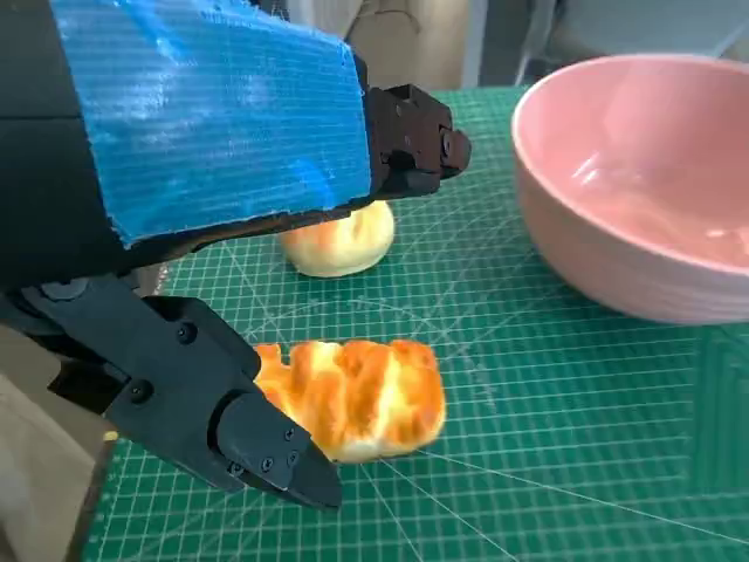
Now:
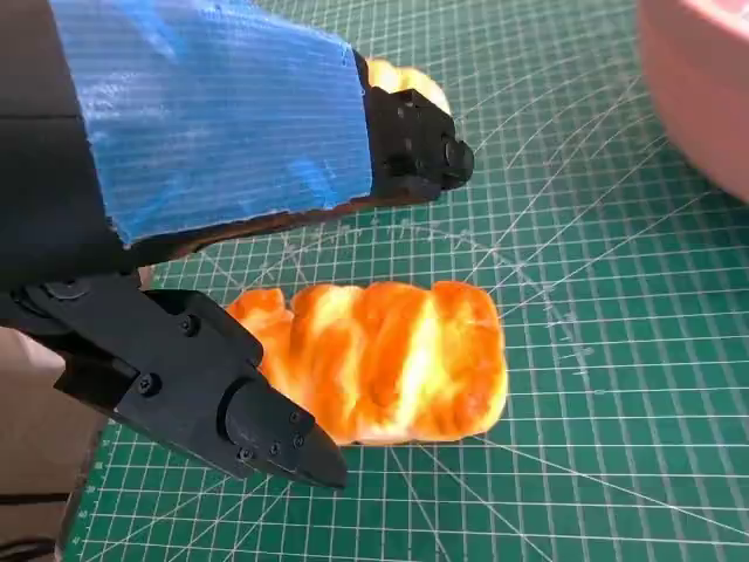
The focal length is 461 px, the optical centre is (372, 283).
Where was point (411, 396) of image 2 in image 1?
[383, 417]
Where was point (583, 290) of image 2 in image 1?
[488, 348]
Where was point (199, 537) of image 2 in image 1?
[207, 547]
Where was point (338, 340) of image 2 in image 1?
[332, 378]
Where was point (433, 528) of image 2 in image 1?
[395, 518]
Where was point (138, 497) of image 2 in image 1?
[147, 519]
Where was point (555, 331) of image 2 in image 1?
[471, 376]
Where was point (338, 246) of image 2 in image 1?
[309, 315]
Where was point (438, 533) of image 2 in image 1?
[399, 521]
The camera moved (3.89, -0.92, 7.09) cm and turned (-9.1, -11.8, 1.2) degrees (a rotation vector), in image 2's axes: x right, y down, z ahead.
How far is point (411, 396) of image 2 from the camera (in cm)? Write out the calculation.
In image 1: (383, 417)
Lens distortion: small
Corrected for the turn = (383, 417) rotated by (9.1, 11.8, -1.2) degrees = (480, 341)
Shift in x = 480 - 411 = 69 px
Pixels from centre = 480 - 372 = 108 px
Depth = (focal length · move right - pixels from centre · move ahead) / shift = (461 · 3.89 - 108 · 7.09) / 69 = (1793.29 - 765.72) / 69 = 1027.57 / 69 = 14.9 cm
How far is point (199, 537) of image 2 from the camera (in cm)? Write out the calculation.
In image 1: (207, 547)
Lens distortion: small
Corrected for the turn = (207, 547) rotated by (9.1, 11.8, -1.2) degrees = (320, 450)
Shift in x = 320 - 199 = 121 px
Pixels from centre = 320 - 372 = -52 px
Depth = (focal length · move right - pixels from centre · move ahead) / shift = (461 · 3.89 - (-52) · 7.09) / 121 = (1793.29 - (-368.68)) / 121 = 2161.97 / 121 = 17.9 cm
